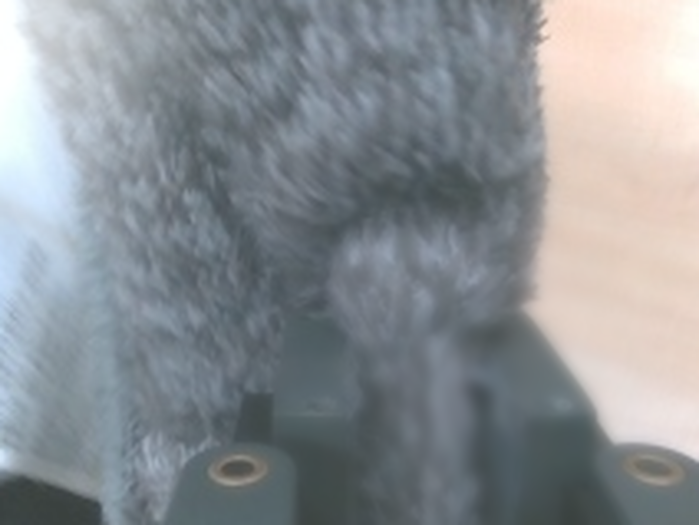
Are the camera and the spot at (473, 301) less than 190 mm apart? yes
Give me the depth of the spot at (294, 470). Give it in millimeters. The camera is 70 mm from the spot at (294, 470).
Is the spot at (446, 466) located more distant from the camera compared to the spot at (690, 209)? no
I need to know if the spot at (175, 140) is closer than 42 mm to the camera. no
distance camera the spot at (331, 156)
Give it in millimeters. Depth: 86 mm.
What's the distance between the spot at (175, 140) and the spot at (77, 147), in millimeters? Straight line: 13 mm.
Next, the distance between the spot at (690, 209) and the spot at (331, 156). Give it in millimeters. Somewhere around 156 mm.
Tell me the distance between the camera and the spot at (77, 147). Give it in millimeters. About 91 mm from the camera.
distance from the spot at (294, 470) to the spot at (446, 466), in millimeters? Approximately 21 mm.
